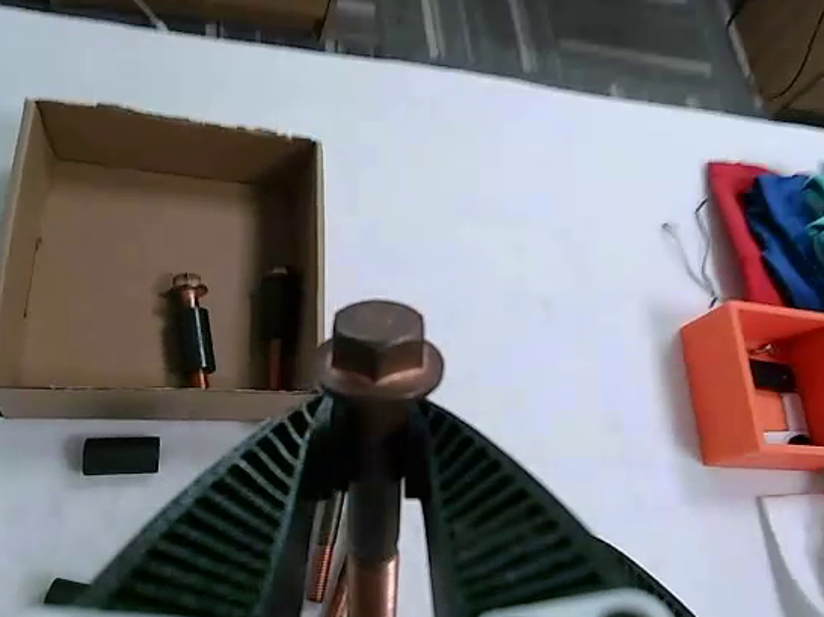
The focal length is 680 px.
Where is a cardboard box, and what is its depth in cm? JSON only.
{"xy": [14, 254], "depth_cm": 35.0}
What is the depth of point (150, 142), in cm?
40.8
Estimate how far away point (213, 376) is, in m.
0.384
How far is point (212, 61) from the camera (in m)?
0.488
